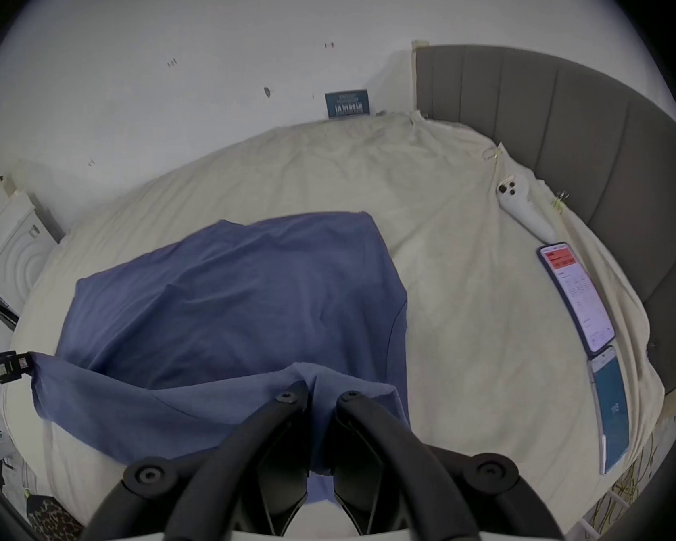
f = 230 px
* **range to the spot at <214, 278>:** 0.26 metres
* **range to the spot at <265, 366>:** 0.19 metres
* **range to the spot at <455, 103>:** 0.50 metres
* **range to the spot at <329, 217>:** 0.30 metres
